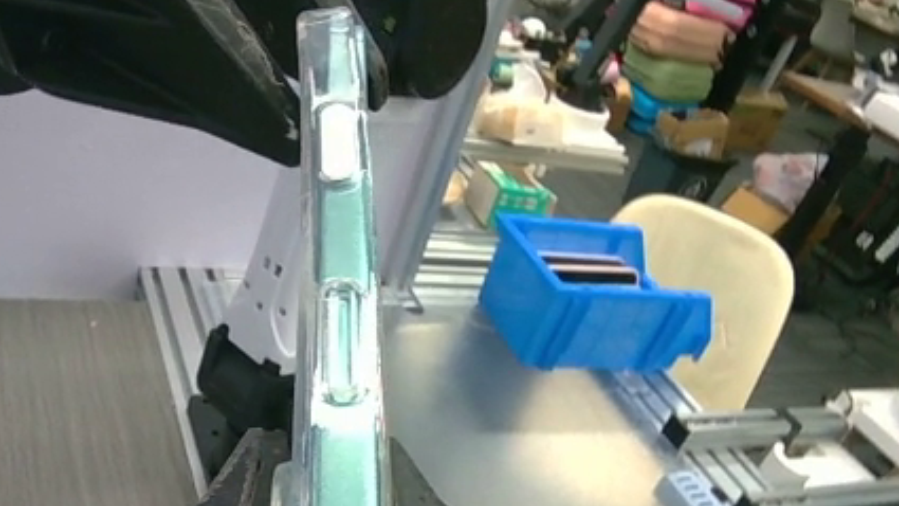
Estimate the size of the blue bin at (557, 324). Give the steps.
Actual span ~ 24.7 cm
Edge pixels: (483, 287), (711, 307)
Apparent span = sqrt((711 - 483)**2 + (307 - 287)**2) = 229 px
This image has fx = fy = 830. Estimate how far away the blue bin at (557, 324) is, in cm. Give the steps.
Distance = focal length * actual span / apparent span = 830 * 24.7 / 229 = 89.5 cm
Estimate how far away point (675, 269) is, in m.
1.504
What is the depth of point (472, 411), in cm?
81.8
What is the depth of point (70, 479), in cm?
62.4
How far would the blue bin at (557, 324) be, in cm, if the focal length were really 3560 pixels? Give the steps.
Distance = focal length * actual span / apparent span = 3560 * 24.7 / 229 = 384.0 cm
